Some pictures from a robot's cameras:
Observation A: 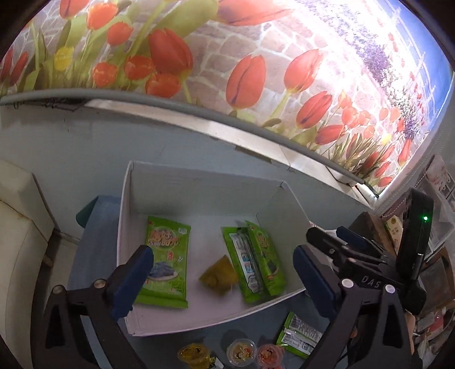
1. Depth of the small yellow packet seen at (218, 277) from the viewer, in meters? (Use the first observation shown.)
0.250
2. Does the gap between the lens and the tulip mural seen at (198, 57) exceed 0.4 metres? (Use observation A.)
No
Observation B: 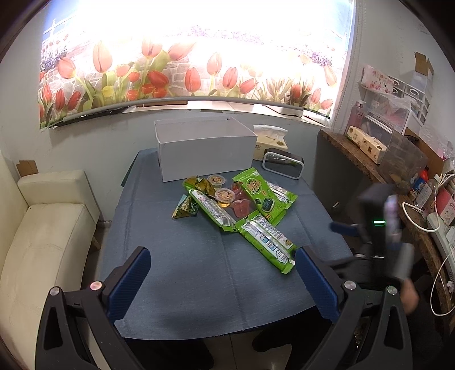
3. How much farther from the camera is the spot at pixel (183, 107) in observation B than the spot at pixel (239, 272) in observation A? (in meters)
0.360
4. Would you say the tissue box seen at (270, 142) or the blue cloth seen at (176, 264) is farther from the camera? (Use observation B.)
tissue box
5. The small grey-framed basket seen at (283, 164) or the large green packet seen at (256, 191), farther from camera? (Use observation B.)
small grey-framed basket
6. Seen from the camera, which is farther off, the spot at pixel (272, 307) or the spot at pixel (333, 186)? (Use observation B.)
spot at pixel (333, 186)
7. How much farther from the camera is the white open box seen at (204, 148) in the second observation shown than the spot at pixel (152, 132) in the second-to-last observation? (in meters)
0.151
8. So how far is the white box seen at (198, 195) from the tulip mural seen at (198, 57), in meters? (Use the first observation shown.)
0.226
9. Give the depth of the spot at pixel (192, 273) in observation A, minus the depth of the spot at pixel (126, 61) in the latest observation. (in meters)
-0.151
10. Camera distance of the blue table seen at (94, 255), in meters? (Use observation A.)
0.206
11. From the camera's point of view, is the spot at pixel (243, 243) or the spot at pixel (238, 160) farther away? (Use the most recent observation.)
spot at pixel (238, 160)
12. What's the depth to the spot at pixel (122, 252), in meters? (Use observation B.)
0.295
